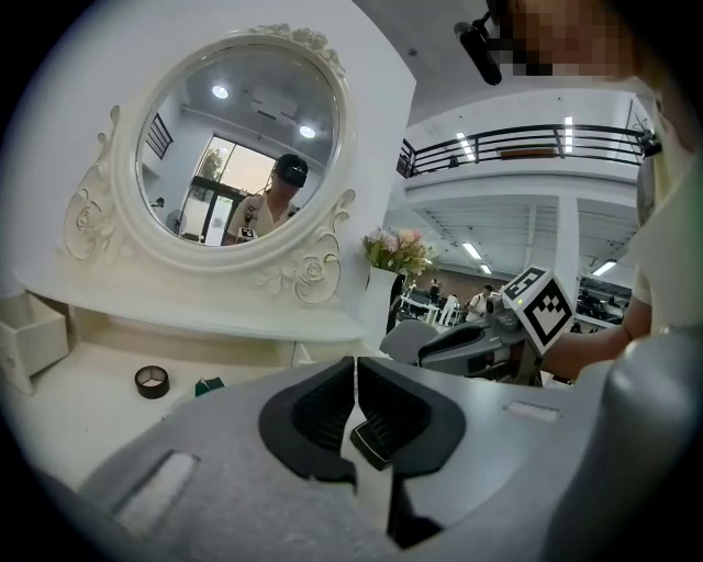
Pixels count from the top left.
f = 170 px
Straight-line distance, the spot at pixel (453, 281) to the spot at pixel (412, 165) (meters)? Number only. Answer: 3.39
Which is nearer in depth, the spot at pixel (412, 165) or the spot at pixel (414, 386)? Answer: spot at pixel (414, 386)
distance camera the spot at pixel (465, 159)
Use meters. Number only. Answer: 2.13
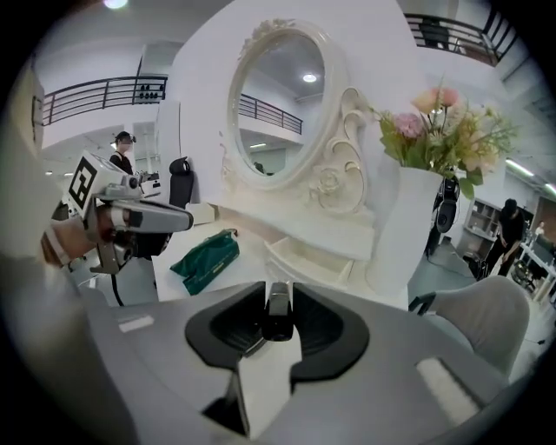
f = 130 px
Straight-line distance, the spot at pixel (195, 215) to the drawer at (304, 257) (meters)? Number only. Answer: 0.46
Which is nearer in depth, the spot at pixel (292, 182) or the drawer at (304, 257)? Answer: drawer at (304, 257)
distance camera the spot at pixel (195, 215)
Use meters. Number only. Answer: 0.49
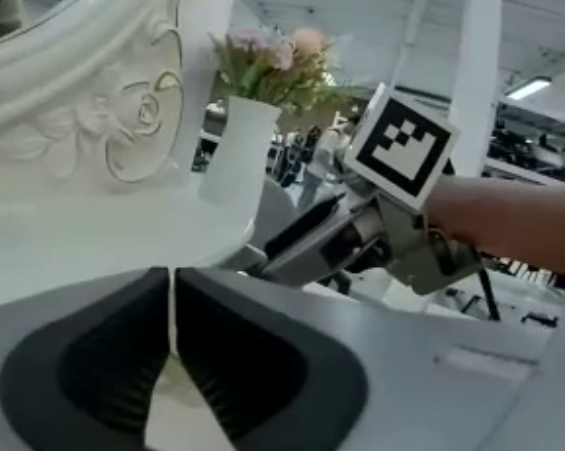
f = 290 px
Straight-line distance, the spot at pixel (106, 213) to the spot at pixel (436, 229) (meters)? Number only. Answer: 0.28
Which is nearer in depth, the spot at pixel (53, 325) or the spot at pixel (433, 71)? Answer: spot at pixel (53, 325)
distance camera the spot at pixel (106, 213)
Use meters. Number only. Answer: 0.25
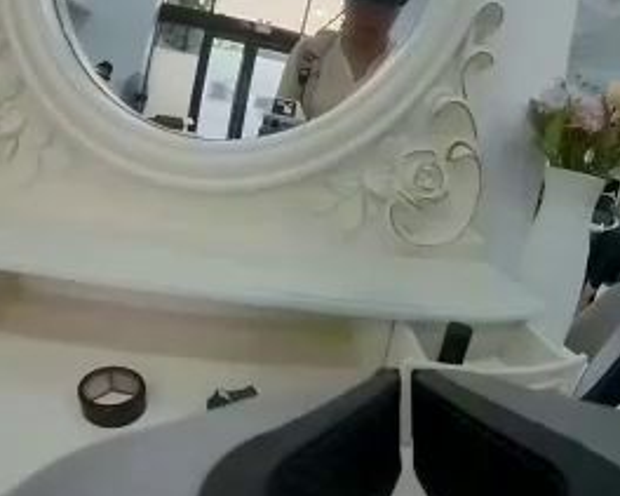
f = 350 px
Straight-line distance, the spot at pixel (454, 135) to the spot at pixel (88, 125) (meters)? Number only. Answer: 0.39
Which is nearer in depth, the spot at pixel (158, 257) or the spot at pixel (454, 135)? Answer: spot at pixel (158, 257)
distance camera the spot at pixel (88, 125)
Use meters. Number only. Answer: 0.32
